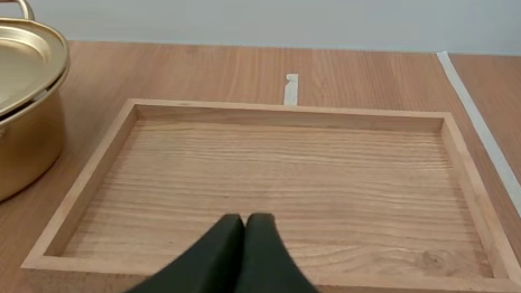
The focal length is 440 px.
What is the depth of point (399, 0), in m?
0.45
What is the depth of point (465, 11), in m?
0.45
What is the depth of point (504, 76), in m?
0.44
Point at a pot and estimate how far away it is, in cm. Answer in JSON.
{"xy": [0, 67], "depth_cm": 28.8}
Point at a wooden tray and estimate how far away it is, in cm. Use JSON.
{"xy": [374, 192], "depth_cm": 29.2}
